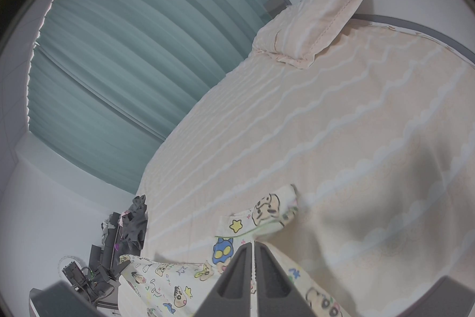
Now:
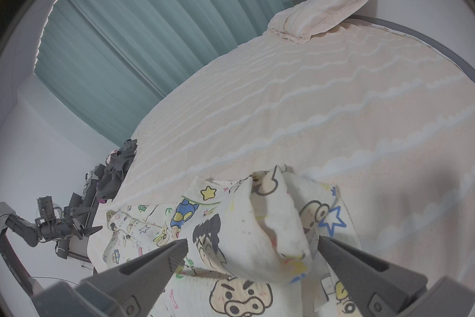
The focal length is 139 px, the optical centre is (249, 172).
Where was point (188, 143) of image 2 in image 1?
[205, 237]
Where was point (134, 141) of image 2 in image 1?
[142, 198]
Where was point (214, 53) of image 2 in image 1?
[204, 86]
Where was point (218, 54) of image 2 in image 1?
[208, 86]
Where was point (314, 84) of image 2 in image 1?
[359, 158]
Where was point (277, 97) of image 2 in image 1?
[312, 185]
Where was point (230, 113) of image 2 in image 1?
[248, 202]
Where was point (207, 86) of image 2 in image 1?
[207, 137]
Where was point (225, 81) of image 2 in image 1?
[226, 134]
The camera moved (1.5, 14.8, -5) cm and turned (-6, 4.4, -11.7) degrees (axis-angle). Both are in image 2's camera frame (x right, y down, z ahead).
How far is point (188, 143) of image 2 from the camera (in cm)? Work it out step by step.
Match in image 1: (205, 237)
Lens distortion: too large to triangulate
Depth ~ 30.7 cm
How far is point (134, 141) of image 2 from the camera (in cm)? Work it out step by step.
Match in image 1: (142, 198)
Lens distortion: too large to triangulate
Depth ~ 74.8 cm
